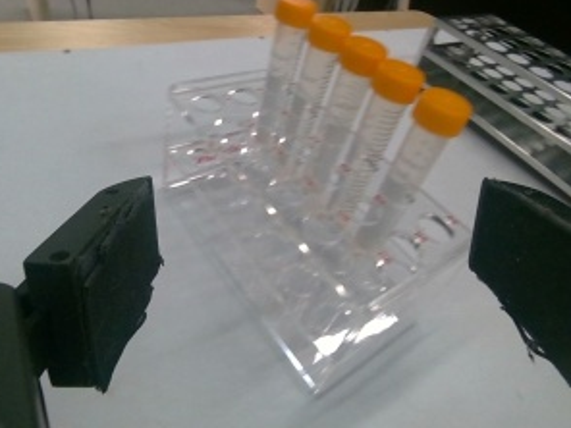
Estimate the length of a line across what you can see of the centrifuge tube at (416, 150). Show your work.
Actual size ≈ 7.3 cm
Edges: (355, 241), (455, 92)
Apparent size = sqrt((455 - 355)^2 + (241 - 92)^2) = 179 px
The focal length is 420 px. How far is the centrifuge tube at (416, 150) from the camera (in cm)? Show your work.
Distance from the camera = focal length * actual size / apparent size = 420 * 7.3 / 179 = 17.1 cm
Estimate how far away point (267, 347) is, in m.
0.205
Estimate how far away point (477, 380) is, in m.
0.215
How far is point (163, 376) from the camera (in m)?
0.185
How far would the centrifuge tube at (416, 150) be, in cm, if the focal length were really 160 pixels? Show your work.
Distance from the camera = focal length * actual size / apparent size = 160 * 7.3 / 179 = 6.5 cm
